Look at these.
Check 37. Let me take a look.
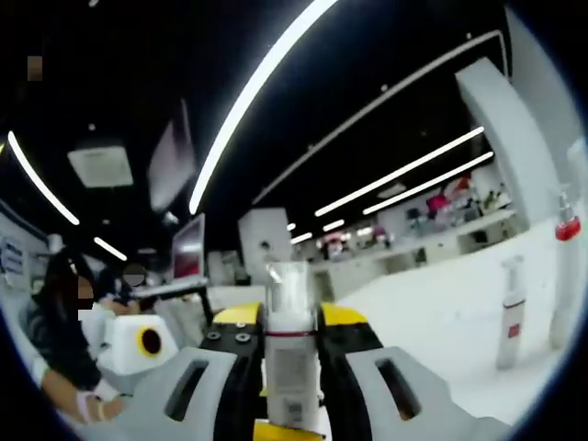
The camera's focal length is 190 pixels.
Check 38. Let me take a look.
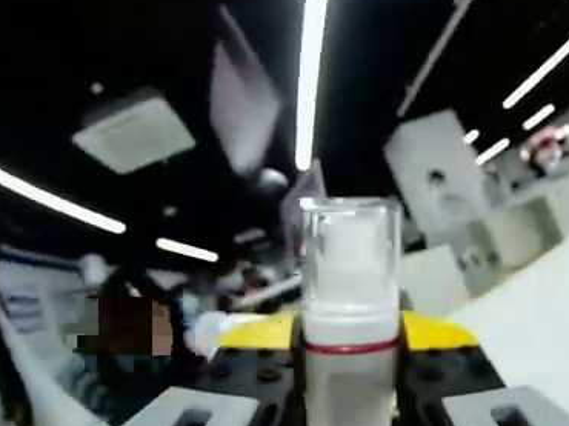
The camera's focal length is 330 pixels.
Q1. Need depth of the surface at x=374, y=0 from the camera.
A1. Roughly 2.39 meters from the viewpoint.

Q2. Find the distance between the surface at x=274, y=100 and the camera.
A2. 0.72 meters.

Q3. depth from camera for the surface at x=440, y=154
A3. I'd estimate 4.22 meters.

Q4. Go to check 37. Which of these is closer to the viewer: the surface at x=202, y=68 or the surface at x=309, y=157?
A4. The surface at x=202, y=68 is closest.

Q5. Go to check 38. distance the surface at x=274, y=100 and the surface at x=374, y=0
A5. The distance is about 2.47 meters.

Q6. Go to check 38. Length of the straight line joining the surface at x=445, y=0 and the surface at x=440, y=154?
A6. 2.35 meters

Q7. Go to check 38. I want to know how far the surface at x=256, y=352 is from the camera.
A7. About 0.09 meters from the camera.

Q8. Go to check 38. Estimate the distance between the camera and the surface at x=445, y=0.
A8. I'd estimate 2.35 meters.

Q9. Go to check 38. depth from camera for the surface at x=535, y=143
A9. I'd estimate 3.87 meters.

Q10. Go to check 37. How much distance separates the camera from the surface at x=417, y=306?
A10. About 0.37 meters.

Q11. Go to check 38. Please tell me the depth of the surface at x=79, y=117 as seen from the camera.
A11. Roughly 2.73 meters.

